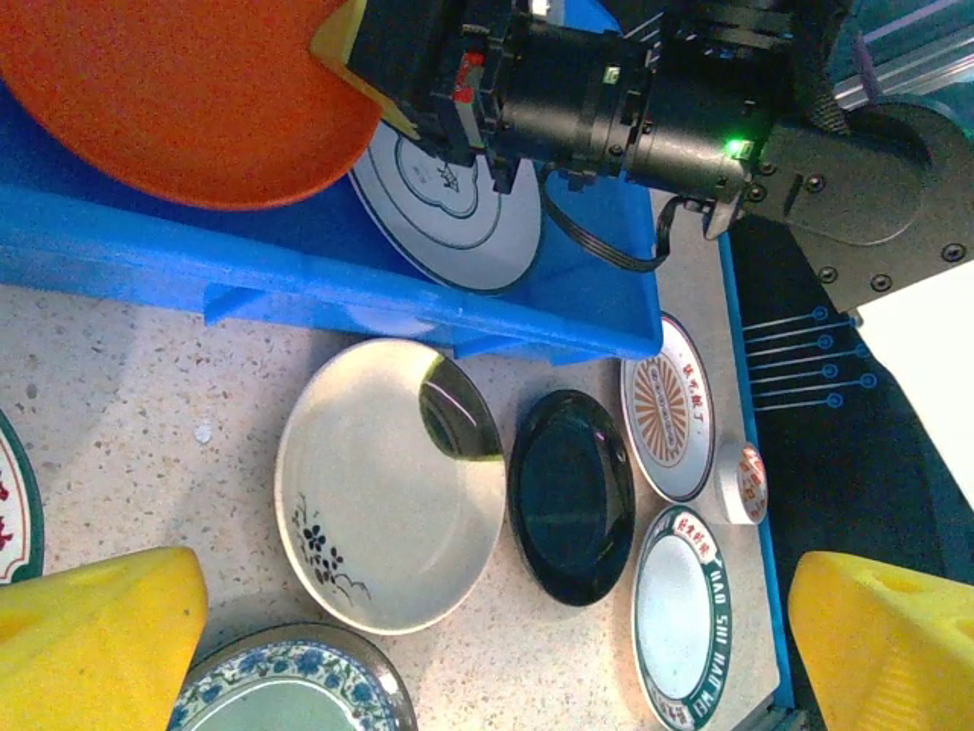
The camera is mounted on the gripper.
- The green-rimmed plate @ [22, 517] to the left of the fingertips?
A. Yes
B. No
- A
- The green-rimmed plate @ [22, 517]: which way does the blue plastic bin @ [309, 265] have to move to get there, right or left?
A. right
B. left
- B
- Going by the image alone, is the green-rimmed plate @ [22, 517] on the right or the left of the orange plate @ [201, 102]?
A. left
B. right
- A
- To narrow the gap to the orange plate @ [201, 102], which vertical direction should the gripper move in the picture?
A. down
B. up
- B
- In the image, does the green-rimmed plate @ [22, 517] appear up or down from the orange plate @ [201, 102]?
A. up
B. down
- B
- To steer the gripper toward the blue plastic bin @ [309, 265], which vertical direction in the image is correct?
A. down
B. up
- B
